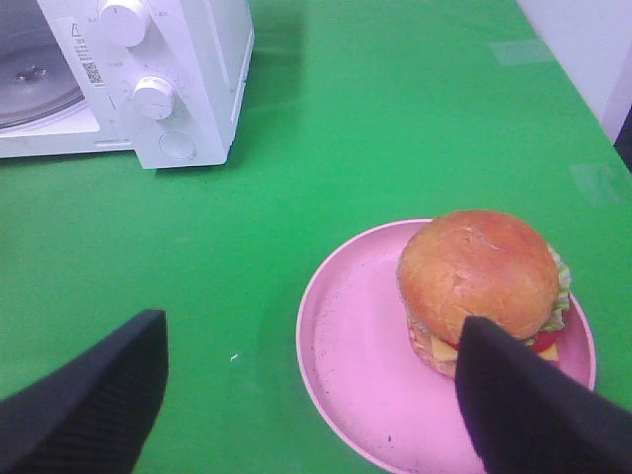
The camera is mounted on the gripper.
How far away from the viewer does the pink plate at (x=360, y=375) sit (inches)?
14.0
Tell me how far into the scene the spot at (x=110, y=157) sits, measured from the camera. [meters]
0.579
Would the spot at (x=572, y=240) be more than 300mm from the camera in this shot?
yes
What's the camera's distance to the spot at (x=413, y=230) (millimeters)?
426
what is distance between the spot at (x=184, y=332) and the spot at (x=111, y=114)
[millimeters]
227
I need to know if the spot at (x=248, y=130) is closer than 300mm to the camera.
no
